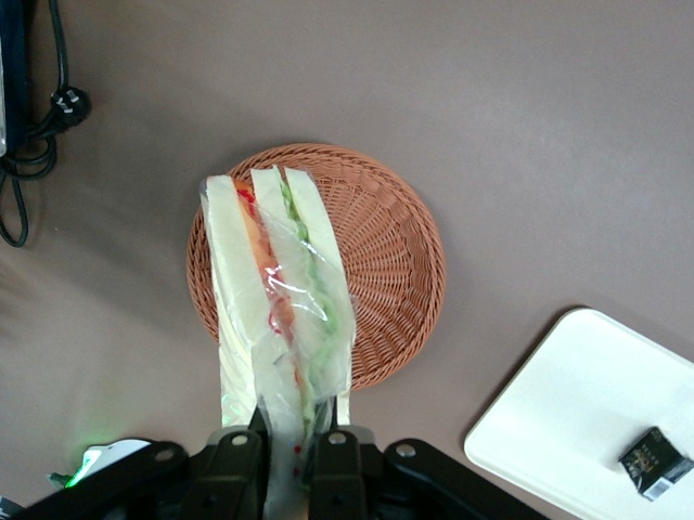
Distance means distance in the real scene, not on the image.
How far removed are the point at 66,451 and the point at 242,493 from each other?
2.473 ft

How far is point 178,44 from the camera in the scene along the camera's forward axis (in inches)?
18.01

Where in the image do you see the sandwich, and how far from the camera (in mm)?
(280, 314), 142 mm

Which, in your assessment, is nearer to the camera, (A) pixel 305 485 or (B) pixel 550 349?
(A) pixel 305 485

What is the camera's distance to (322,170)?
0.457m

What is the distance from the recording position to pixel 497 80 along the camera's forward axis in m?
0.436

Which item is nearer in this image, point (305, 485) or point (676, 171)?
point (305, 485)

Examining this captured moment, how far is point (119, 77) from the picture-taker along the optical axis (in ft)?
1.558

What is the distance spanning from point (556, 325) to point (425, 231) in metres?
0.213

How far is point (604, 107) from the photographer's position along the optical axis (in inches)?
17.09

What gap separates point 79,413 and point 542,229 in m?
0.701

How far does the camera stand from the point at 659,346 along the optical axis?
0.506m

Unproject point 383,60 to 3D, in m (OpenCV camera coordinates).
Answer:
(0.035, -0.217, 0.441)

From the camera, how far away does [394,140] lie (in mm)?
465

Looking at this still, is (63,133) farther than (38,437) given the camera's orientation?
No

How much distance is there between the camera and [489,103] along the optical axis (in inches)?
17.48

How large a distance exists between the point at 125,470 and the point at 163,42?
1.600 feet

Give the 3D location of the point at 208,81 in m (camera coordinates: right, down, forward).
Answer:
(-0.157, -0.205, 0.466)
